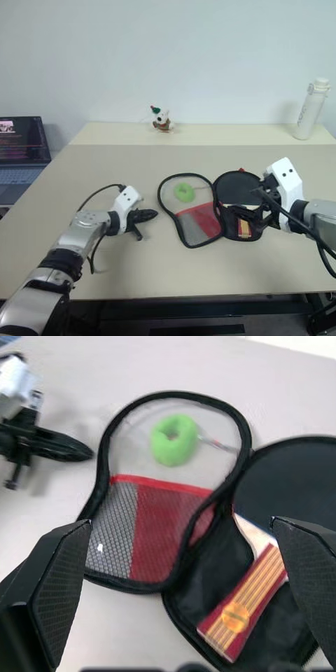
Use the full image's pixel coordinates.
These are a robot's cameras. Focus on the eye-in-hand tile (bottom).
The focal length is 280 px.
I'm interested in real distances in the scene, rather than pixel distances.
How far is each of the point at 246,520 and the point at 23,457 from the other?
27.3cm

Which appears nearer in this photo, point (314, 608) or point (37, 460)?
point (314, 608)

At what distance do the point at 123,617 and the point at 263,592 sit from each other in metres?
0.124

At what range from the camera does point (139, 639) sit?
231mm

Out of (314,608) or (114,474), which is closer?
(314,608)

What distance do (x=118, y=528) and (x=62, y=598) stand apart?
21.2cm

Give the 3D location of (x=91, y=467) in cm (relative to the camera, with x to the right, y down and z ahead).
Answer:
(-9.7, -4.7, 34.5)

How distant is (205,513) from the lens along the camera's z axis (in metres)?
0.283

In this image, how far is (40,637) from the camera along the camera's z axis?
6.2cm

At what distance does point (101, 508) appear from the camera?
11.77 inches

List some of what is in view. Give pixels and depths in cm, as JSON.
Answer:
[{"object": "paddle", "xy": [245, 602], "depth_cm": 23.7}]

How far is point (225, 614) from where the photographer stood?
0.760ft

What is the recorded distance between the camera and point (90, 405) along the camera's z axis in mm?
429

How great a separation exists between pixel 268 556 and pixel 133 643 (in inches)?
5.63

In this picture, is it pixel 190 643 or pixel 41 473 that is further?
pixel 41 473

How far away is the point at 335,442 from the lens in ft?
1.117

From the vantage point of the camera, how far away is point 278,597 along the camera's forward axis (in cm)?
23.9

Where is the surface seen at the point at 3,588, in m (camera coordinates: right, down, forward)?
(-0.038, 0.020, 0.061)
